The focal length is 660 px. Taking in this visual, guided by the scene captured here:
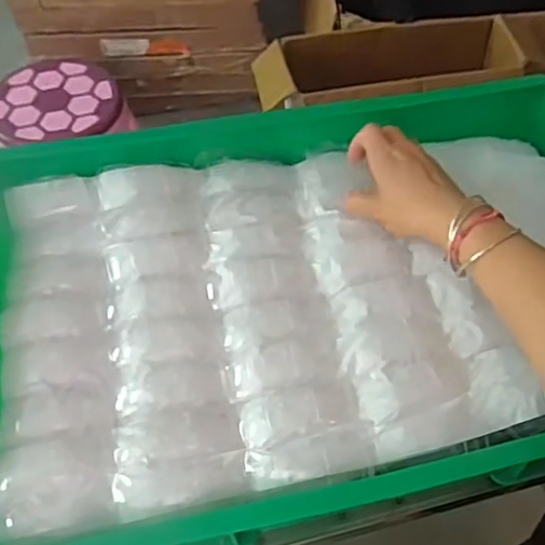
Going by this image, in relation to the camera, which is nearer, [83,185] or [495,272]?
[495,272]

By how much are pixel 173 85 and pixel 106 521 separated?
1.12 m

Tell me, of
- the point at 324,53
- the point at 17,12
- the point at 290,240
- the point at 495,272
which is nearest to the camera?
the point at 495,272

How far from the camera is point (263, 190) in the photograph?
598mm

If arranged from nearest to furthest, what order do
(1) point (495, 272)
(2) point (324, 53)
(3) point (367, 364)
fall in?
(1) point (495, 272) → (3) point (367, 364) → (2) point (324, 53)

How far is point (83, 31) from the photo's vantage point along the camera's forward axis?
4.382 ft

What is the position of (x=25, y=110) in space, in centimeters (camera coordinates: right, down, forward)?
(-41.3, -26.6, 122.4)

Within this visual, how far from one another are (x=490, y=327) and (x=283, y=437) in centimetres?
17.5

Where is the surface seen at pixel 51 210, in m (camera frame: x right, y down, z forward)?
(-0.181, -0.047, 0.586)

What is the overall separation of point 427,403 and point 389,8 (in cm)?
101.1

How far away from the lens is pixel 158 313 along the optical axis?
520 mm

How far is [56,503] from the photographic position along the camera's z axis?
1.394 ft

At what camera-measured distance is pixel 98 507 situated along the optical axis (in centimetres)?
42.6

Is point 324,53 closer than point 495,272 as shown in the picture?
No

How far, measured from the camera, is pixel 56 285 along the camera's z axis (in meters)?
0.54

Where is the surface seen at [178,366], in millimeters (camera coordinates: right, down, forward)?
(-67, 71, 487)

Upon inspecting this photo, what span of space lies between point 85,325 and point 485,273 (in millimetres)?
301

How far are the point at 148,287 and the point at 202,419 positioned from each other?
0.423 feet

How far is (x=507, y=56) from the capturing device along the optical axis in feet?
3.62

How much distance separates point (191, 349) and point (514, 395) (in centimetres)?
23.8

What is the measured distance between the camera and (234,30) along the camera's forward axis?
4.421 feet

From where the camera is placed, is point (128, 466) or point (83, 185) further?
point (83, 185)

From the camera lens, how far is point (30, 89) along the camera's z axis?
1.26m
